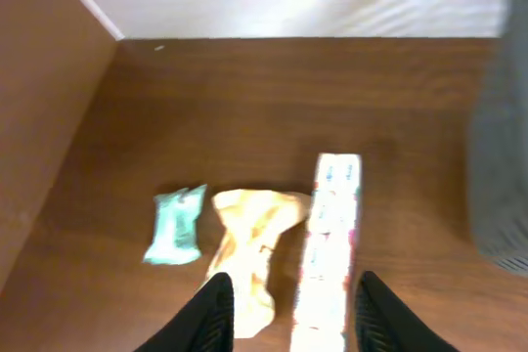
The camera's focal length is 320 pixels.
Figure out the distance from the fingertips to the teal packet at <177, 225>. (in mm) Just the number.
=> 405
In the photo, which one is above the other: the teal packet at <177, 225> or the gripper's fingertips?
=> the teal packet at <177, 225>
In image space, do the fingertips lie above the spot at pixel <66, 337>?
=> yes
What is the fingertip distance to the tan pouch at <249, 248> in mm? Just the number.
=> 355
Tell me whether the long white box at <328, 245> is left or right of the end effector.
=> right
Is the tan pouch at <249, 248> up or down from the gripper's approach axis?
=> down
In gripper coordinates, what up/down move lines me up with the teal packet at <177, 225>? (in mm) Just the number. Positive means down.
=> 191
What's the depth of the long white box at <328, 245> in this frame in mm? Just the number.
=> 384
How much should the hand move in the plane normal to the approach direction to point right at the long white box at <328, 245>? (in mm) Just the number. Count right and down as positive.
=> 29, 172
